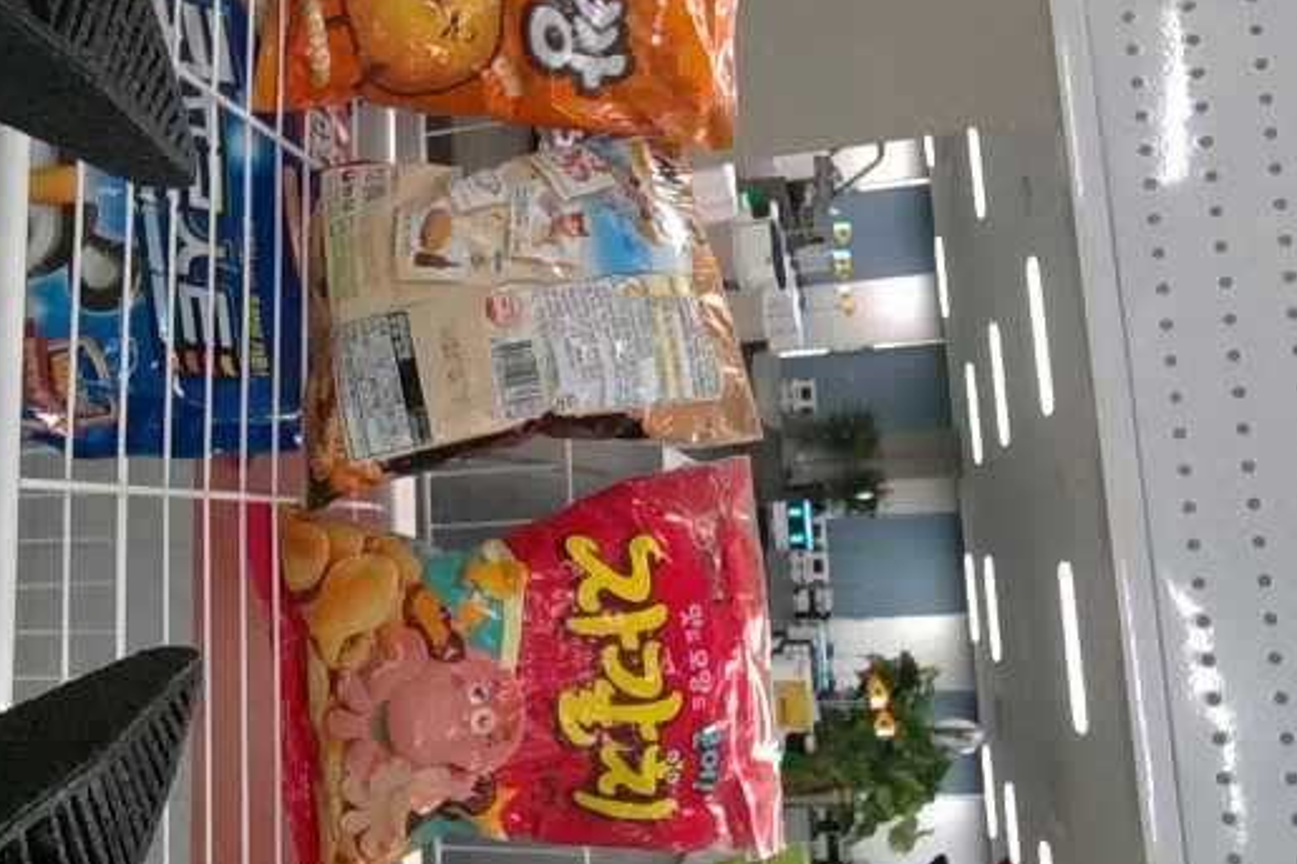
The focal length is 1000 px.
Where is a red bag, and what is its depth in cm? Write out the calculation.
Position in the image: (552, 683)
Edge pixels: (288, 706), (769, 654)
Apparent size = √((769 - 288)² + (706 - 654)²) = 484 px
Real size ≈ 21.0 cm
Distance = focal length · real size / apparent size = 1000 · 21.0 / 484 = 43.4 cm
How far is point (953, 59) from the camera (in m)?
1.875
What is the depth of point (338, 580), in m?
0.405
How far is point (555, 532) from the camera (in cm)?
42.7
